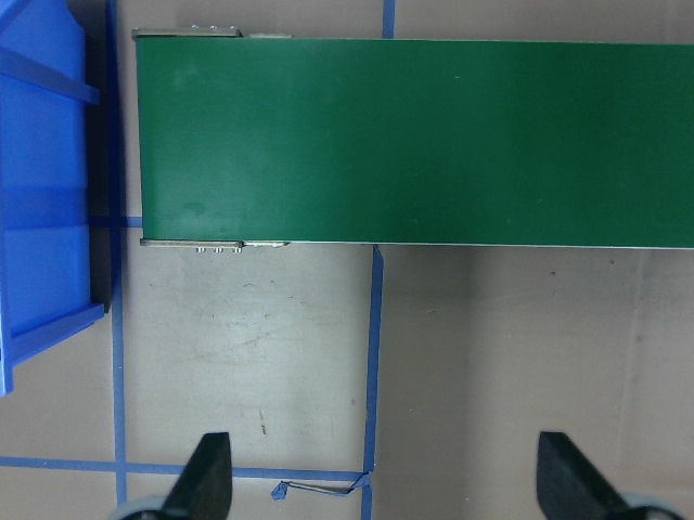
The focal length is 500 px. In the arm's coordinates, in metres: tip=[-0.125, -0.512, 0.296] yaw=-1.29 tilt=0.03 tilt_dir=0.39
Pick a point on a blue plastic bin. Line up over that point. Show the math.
Blue plastic bin: pixel (47, 306)
Spot straight below the gripper: (367, 297)
Error right in the picture: about -0.250 m
Error up in the picture: about 0.011 m
Picture right, in the arm's axes = (cos(yaw), sin(yaw)) = (cos(-1.29), sin(-1.29)) = (0.277, -0.961)
Picture up, in the arm's axes = (-sin(yaw), cos(yaw)) = (0.961, 0.277)
Move = error right * picture right + error up * picture up = -0.250 * (0.277, -0.961) + 0.011 * (0.961, 0.277) = (-0.059, 0.243) m
New position = tip + move = (-0.125, -0.512) + (-0.059, 0.243) = (-0.184, -0.269) m
Length of the move = sqrt((-0.059)^2 + 0.243^2) = 0.250 m
Lined up already (within 0.02 m)? 0.250 >= 0.02, so no
